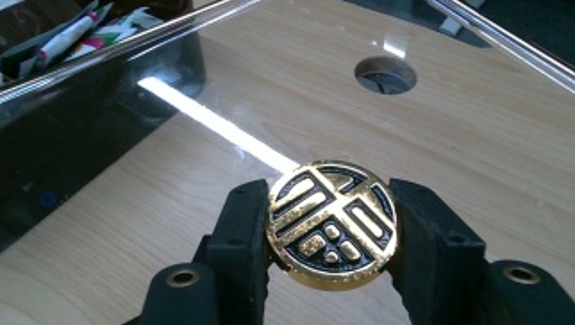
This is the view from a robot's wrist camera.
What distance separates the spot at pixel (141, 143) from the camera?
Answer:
The spot at pixel (141, 143) sits about 266 mm away.
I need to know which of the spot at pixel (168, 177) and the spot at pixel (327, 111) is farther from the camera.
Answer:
I'd go with the spot at pixel (327, 111).
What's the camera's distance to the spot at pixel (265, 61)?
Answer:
About 326 mm from the camera.
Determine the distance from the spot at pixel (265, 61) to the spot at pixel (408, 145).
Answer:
Around 138 mm.
